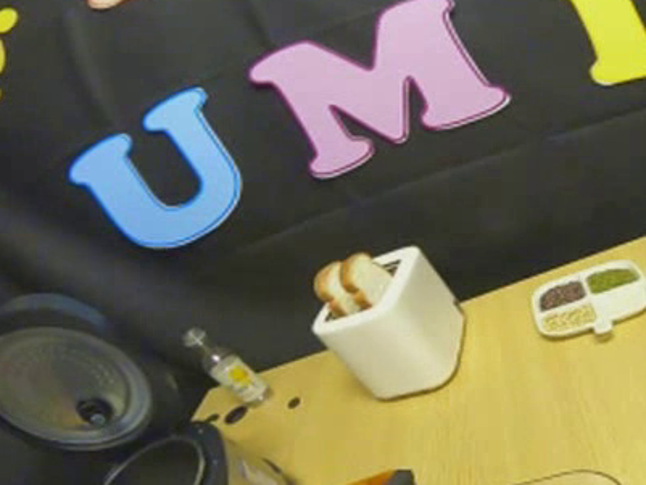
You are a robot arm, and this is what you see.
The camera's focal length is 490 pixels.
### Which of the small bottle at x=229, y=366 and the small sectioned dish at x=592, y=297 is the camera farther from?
the small bottle

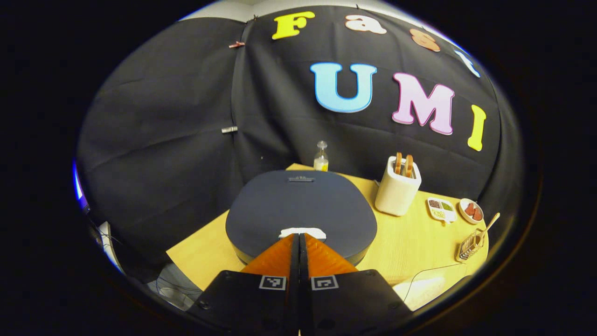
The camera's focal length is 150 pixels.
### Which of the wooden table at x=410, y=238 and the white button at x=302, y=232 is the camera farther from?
the wooden table

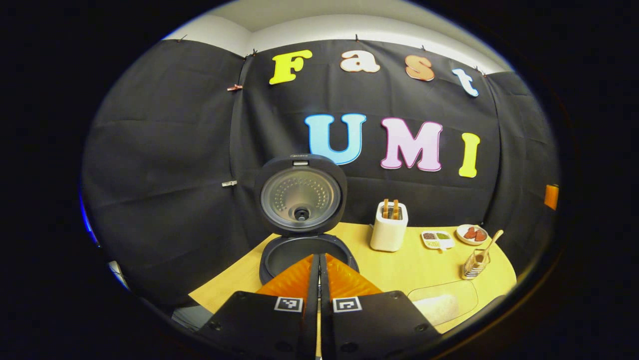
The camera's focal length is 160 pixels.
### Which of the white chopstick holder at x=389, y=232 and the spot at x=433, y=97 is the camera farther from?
the spot at x=433, y=97

